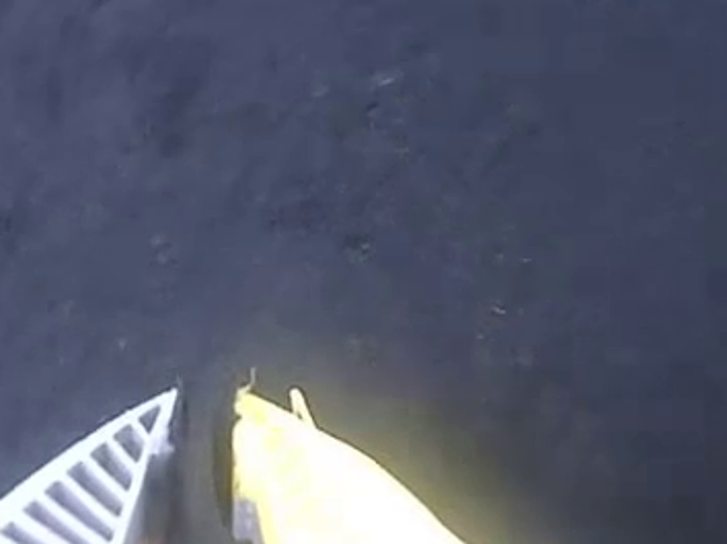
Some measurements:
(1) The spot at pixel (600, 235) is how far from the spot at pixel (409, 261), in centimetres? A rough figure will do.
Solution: 5 cm
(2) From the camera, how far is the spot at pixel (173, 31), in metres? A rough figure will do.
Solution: 0.25 m
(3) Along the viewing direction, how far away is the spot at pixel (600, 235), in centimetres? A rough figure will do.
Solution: 24 cm
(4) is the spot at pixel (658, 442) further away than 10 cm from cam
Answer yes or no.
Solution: Yes
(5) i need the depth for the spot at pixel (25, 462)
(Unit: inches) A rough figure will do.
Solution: 8 in
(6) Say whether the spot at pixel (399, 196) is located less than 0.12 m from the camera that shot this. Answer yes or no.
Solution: No
